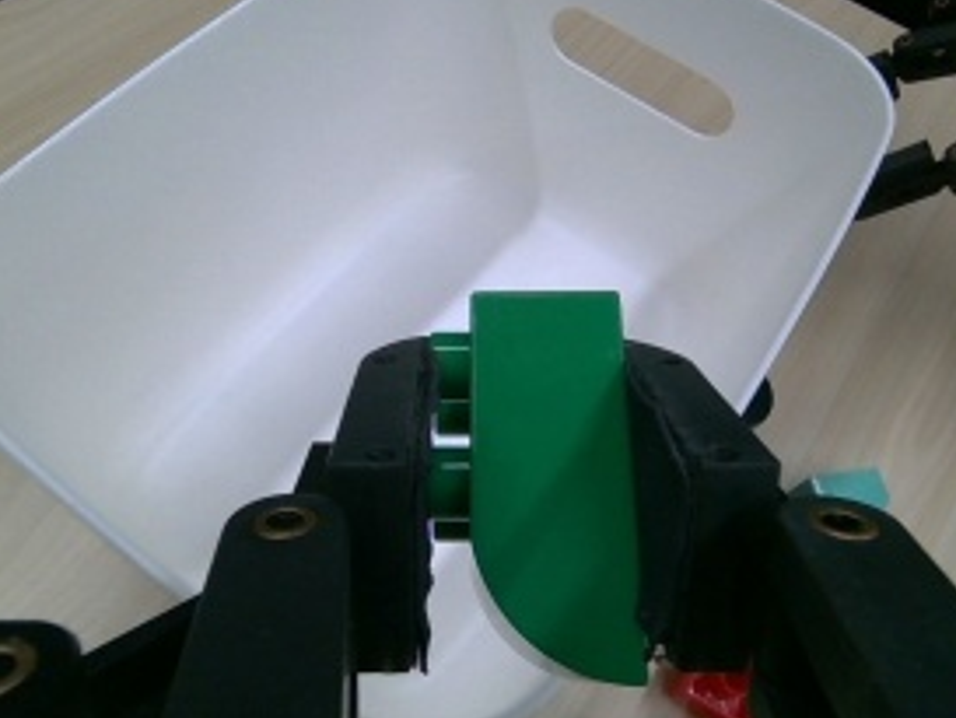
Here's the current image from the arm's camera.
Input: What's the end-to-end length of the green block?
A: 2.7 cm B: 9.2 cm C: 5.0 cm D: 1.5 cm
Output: C
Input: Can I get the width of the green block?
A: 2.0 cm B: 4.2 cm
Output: A
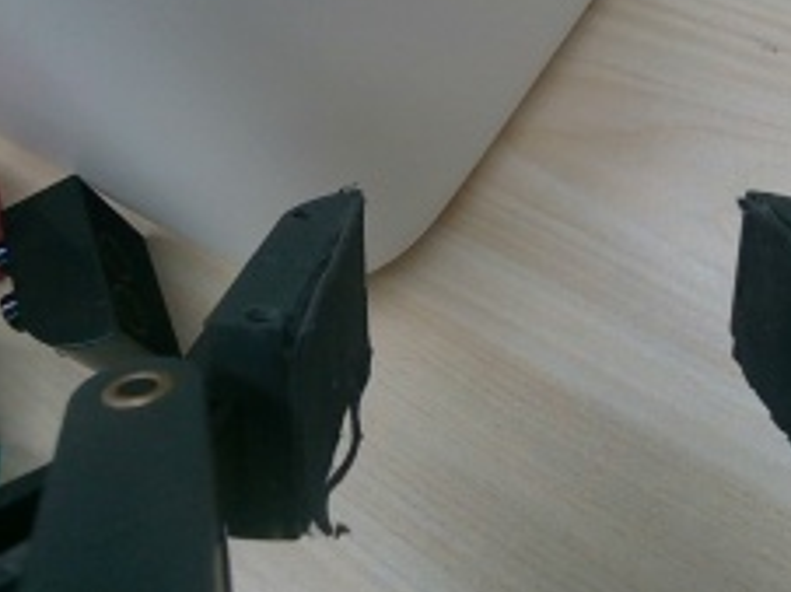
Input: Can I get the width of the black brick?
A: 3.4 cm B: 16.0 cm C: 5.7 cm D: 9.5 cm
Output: A
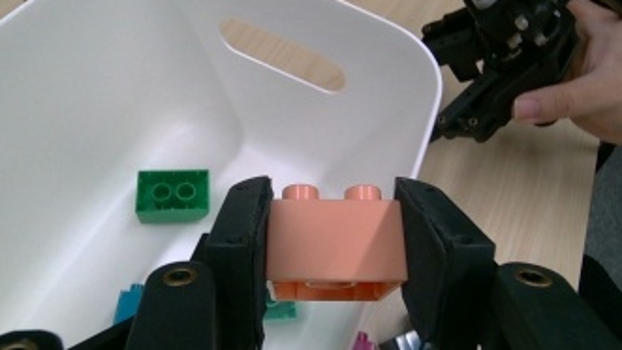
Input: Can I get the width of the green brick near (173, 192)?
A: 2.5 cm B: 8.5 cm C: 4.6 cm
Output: C
